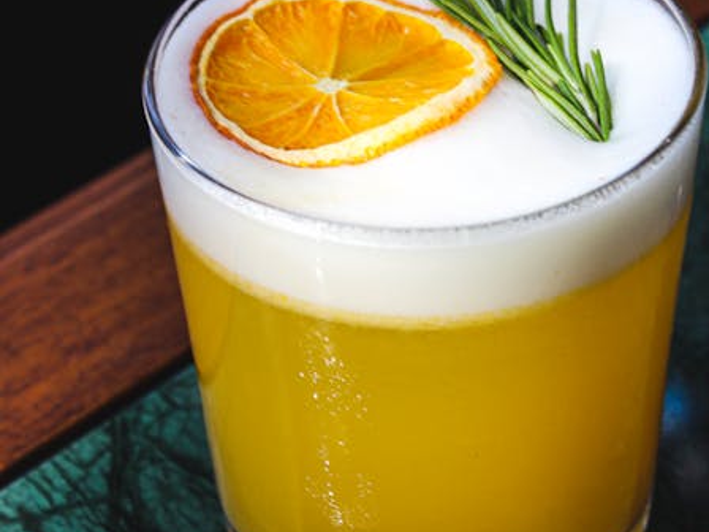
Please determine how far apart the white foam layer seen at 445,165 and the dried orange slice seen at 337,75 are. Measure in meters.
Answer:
0.028
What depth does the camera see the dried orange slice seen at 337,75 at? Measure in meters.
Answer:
0.380
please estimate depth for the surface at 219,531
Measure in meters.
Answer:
0.426
